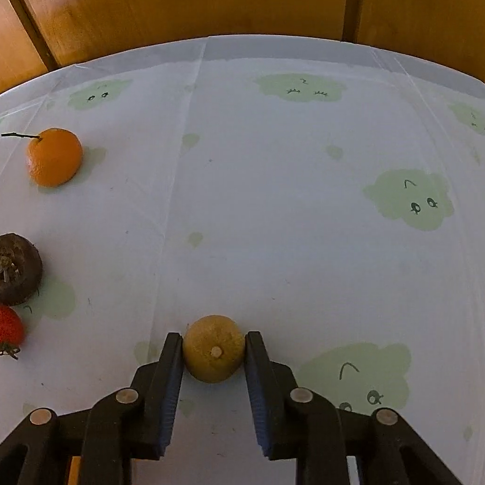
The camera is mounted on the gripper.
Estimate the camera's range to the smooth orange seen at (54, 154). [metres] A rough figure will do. 0.16 metres
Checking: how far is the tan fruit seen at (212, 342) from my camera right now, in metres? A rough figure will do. 0.11 metres
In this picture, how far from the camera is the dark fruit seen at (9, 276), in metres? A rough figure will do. 0.13 metres
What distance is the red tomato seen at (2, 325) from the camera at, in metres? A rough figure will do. 0.12 metres
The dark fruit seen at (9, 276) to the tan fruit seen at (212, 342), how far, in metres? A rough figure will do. 0.11 metres
